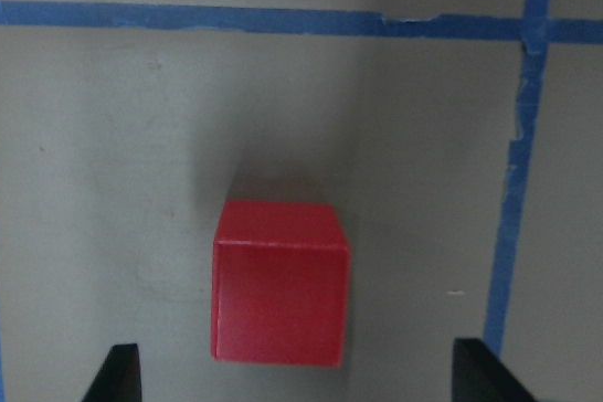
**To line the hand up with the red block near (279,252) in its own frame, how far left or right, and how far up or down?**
left by 0.3 cm and up by 2.6 cm

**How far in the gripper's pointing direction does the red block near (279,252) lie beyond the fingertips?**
roughly 2.2 cm

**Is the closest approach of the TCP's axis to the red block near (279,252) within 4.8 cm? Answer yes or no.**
yes

